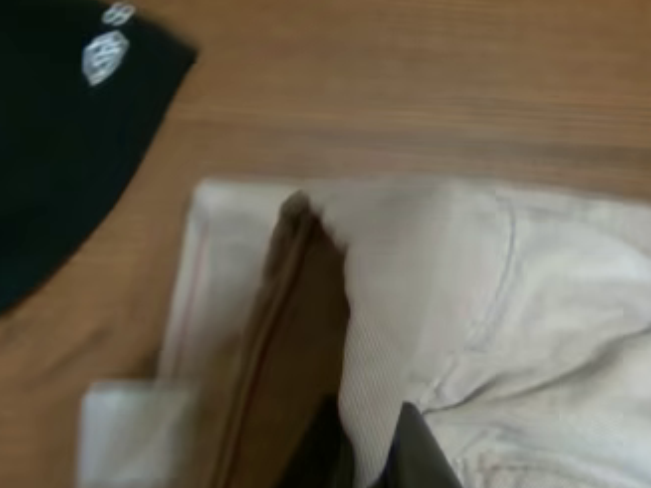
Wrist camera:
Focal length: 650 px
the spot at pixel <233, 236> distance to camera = 27.3 cm
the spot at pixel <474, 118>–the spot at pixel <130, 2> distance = 16.4 cm
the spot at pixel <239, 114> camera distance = 28.4 cm
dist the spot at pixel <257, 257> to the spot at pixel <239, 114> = 6.4 cm
